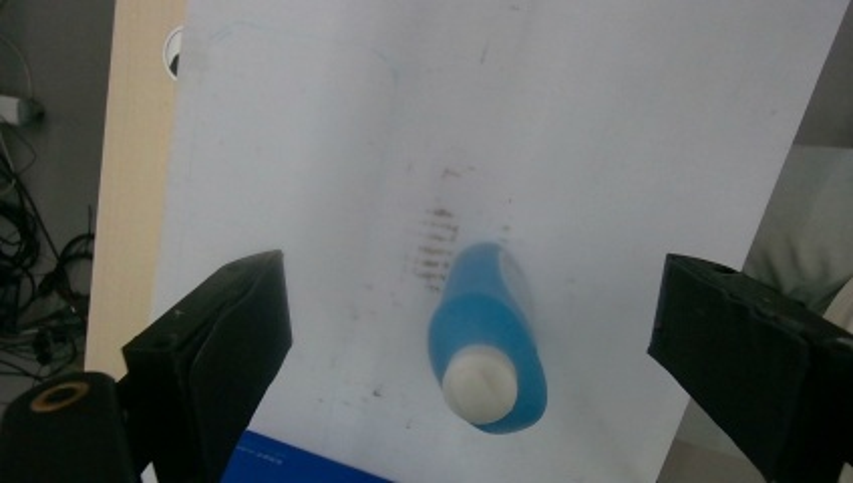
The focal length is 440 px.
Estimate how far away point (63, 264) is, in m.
1.232
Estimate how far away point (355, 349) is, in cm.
40.4
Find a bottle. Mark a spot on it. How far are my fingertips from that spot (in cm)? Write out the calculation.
Where the fingertips would meet: pixel (464, 270), depth ≈ 11.4 cm
Bottle: pixel (489, 347), depth ≈ 19.4 cm
Ahead = object depth - fingertip depth = 19.4 - 11.4 = 8.0 cm
Right of the fingertips ≈ 1.8 cm
Down from the fingertips ≈ 3.9 cm
Total distance = √(ahead² + right² + down²) = √(8.0² + 1.8² + 3.9²) = 9.1 cm
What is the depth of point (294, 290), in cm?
40.5
